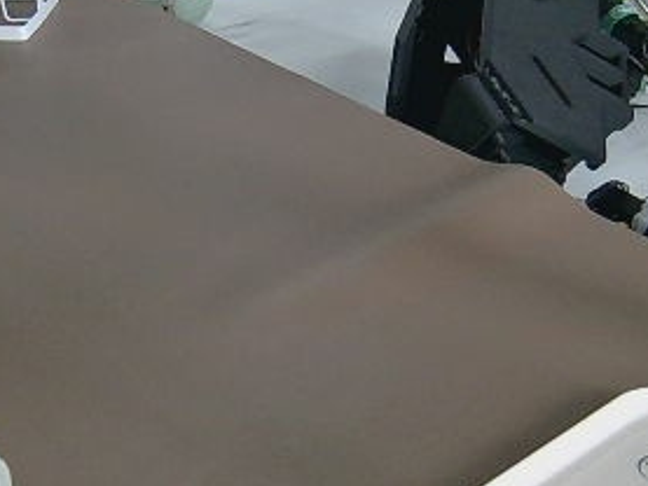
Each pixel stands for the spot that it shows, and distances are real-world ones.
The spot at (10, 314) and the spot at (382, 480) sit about 25.9 cm from each other.
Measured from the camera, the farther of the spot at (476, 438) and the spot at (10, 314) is the spot at (10, 314).
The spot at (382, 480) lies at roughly 51.9 cm from the camera.
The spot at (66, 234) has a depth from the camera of 72.7 cm.
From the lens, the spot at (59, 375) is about 59.1 cm away.
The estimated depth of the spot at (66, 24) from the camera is 110.0 cm.
